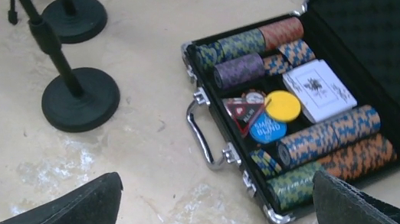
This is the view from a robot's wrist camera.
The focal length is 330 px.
For the fingertips to be even with the card deck near column 317, row 88, the arm must advance 29.4 centimeters.
Measured left/right from the fingertips, the card deck near column 317, row 88 sits 14.3 centimeters to the right.
